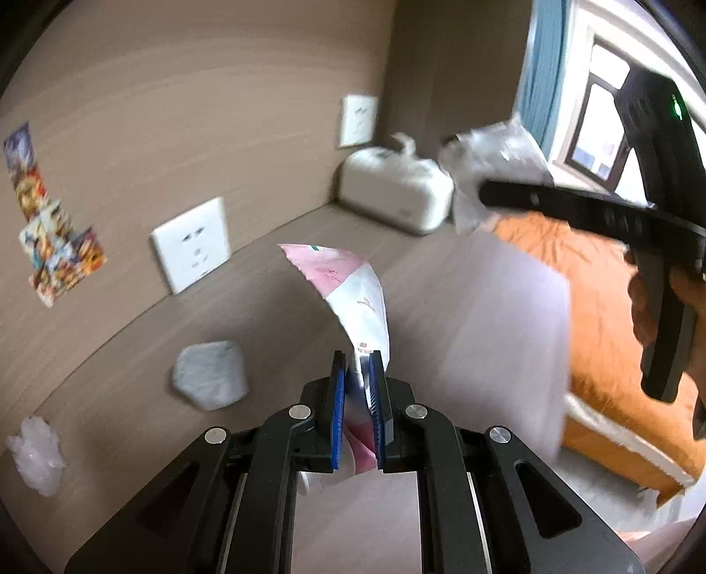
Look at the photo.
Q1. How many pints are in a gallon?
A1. There are eight pints in a gallon.

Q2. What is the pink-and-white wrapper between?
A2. The pink-and-white wrapper is between the two jaws of the gripper.

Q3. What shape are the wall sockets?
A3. The wall sockets have square faceplates.

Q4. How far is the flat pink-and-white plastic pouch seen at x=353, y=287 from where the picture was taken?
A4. 12.8 cm.

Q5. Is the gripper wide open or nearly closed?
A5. The gripper is nearly closed.

